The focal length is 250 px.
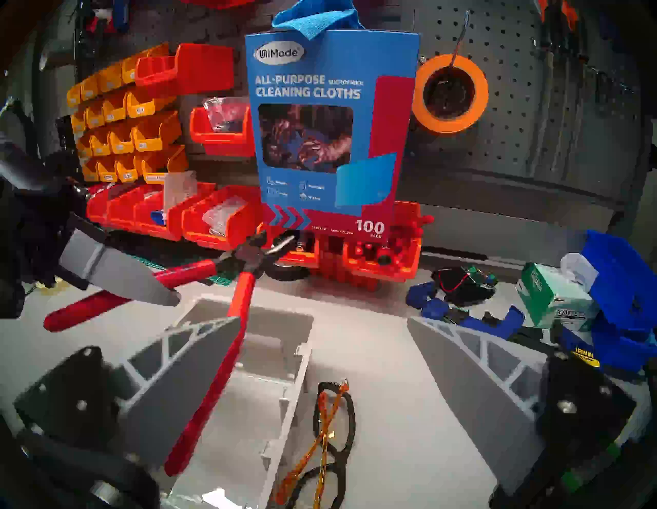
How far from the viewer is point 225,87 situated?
16.85 inches

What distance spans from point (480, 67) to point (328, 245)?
38.6 cm

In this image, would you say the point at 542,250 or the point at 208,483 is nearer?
the point at 208,483

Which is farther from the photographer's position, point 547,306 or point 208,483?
point 547,306

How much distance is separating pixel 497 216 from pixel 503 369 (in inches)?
17.22

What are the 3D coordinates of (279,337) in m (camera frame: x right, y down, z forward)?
(-0.051, 0.098, 0.282)

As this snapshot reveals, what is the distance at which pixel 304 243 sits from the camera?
0.39 meters

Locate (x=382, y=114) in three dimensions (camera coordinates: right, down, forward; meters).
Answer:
(0.060, -0.141, 0.246)

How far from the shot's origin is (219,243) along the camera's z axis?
42.1cm

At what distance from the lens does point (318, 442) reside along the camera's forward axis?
25.0 centimetres

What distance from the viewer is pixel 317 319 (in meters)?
0.42

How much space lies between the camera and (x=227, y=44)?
412mm

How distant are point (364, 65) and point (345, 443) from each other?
1.303ft

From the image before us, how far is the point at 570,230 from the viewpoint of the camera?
371 mm

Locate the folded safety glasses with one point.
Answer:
(329, 437)

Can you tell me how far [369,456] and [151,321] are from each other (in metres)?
0.40

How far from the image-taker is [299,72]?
240 millimetres

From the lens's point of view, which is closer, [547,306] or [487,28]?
[487,28]
